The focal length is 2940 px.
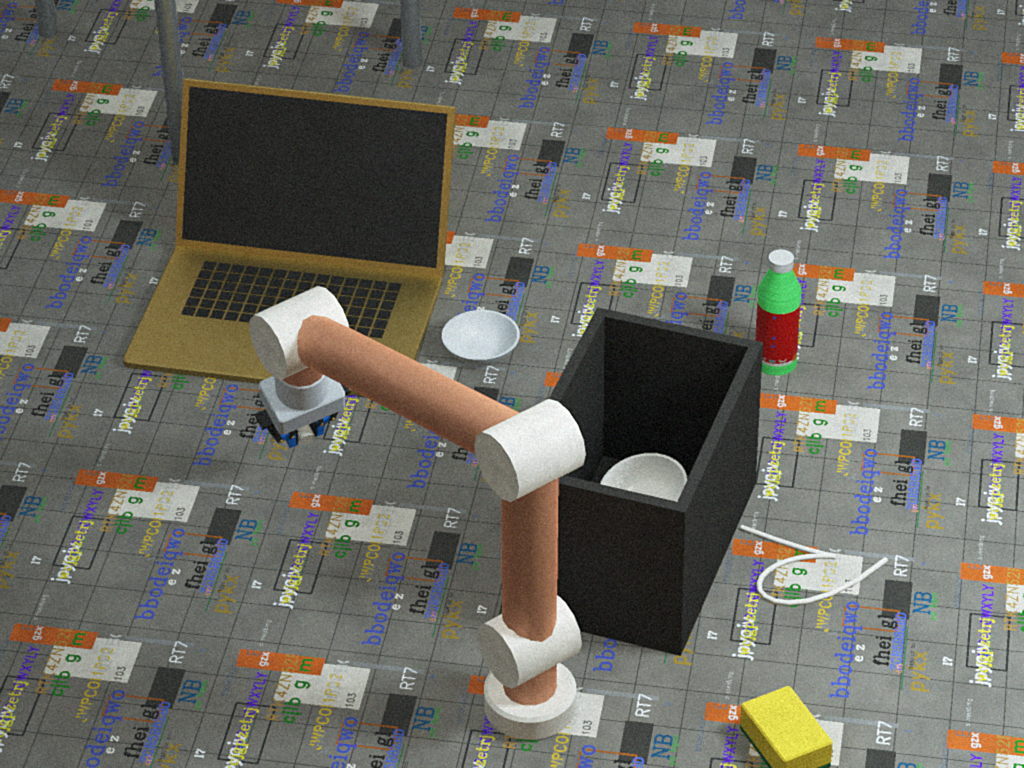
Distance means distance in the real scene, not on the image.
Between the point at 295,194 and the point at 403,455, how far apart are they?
0.444 metres

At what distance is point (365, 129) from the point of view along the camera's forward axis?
12.374 ft

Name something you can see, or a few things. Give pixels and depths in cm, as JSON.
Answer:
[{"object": "bottle", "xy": [779, 315], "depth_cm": 359.3}, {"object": "bowl", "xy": [480, 336], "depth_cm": 371.6}]

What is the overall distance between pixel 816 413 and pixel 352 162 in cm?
68.6

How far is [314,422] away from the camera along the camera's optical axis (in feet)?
11.248

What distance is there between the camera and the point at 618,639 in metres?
3.310

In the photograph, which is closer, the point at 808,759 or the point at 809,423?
the point at 808,759

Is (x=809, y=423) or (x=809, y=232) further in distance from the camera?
(x=809, y=232)

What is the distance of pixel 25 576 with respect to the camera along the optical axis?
3406 mm

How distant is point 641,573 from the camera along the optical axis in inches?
127.20

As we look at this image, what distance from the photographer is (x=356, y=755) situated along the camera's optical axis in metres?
3.187

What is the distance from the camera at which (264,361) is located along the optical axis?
325.4 cm

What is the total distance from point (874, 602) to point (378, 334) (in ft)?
2.460

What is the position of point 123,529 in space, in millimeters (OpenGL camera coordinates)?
(-457, -171, -3463)

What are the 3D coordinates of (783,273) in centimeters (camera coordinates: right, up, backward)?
(32.9, 13.4, -356.9)

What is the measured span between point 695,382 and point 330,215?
0.631 metres

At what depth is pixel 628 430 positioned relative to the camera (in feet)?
11.493

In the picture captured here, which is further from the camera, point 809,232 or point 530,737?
point 809,232
